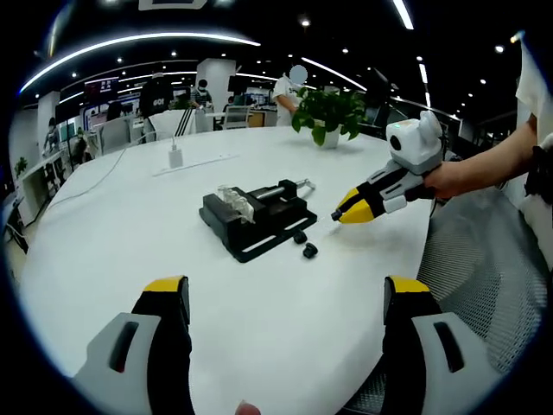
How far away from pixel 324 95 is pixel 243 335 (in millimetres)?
828

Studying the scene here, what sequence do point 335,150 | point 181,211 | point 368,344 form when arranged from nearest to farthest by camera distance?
1. point 368,344
2. point 181,211
3. point 335,150

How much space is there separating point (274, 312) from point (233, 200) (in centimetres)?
15.3

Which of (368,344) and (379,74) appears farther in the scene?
(379,74)

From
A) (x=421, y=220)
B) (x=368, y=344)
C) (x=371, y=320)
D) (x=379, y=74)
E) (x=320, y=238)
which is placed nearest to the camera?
(x=368, y=344)

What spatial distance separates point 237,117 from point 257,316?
346.6cm

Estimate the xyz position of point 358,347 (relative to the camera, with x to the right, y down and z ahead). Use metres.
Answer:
(0.072, 0.138, 0.122)

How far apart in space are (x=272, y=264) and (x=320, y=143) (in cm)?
66.4

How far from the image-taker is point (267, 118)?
4.847 metres

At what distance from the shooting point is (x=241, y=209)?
23.3 centimetres

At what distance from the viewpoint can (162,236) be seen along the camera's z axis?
230 mm

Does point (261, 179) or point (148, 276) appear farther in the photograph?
point (261, 179)

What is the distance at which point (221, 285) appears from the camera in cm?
17.8

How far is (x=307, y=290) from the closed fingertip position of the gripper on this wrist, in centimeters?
8.2

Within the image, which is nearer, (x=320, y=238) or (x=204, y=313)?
(x=204, y=313)

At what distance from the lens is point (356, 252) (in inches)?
9.46

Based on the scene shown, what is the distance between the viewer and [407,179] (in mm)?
209

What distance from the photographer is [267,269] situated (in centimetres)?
20.7

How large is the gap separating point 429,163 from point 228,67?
20.840ft

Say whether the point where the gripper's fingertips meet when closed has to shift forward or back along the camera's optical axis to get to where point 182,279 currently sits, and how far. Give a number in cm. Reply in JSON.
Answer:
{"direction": "back", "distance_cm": 2.3}

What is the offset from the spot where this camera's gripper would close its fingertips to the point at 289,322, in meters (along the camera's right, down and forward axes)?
(0.003, 0.057, 0.033)

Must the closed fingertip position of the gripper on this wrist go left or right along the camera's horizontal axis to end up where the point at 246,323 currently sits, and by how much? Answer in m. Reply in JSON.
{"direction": "left", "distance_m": 0.037}

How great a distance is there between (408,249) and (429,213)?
0.708ft

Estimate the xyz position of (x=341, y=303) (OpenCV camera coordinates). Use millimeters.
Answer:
(64, 109, 170)

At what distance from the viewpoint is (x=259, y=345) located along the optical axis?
4.91 inches

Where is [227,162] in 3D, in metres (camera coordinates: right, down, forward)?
(-0.169, -0.121, 0.538)

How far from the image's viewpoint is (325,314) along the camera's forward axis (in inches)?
6.20
